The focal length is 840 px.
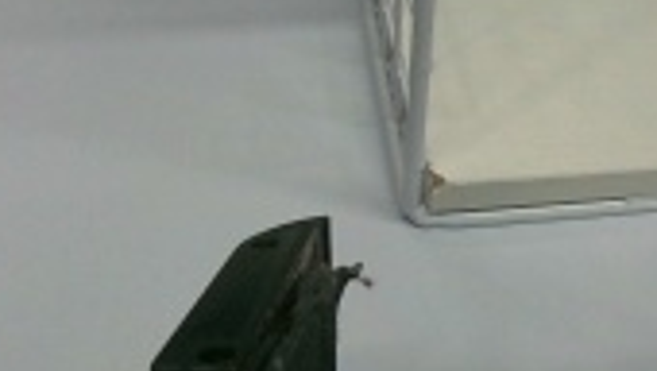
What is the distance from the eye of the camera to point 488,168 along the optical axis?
0.183 metres

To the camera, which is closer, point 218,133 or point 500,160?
point 500,160

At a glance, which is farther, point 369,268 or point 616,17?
point 616,17

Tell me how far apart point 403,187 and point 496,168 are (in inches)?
0.84

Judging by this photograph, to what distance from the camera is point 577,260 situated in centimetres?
18.0

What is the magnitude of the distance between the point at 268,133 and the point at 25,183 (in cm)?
5.6

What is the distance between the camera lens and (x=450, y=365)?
164 mm

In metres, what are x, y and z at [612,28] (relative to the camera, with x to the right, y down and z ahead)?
(0.075, -0.041, 0.215)

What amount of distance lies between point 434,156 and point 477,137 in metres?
0.012

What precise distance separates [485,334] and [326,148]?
2.50 inches

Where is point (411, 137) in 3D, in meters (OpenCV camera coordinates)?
(0.018, -0.010, 0.175)

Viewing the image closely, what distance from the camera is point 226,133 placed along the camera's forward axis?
8.32 inches

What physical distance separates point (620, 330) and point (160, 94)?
0.416 ft

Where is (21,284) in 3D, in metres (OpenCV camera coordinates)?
(-0.062, 0.021, 0.181)

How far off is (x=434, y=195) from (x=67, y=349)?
0.264ft

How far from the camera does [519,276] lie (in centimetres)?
17.8

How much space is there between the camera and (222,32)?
0.238 meters

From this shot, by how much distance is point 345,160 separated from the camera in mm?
204

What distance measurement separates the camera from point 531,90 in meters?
0.199

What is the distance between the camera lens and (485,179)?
181 mm

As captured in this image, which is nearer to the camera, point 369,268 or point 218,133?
point 369,268
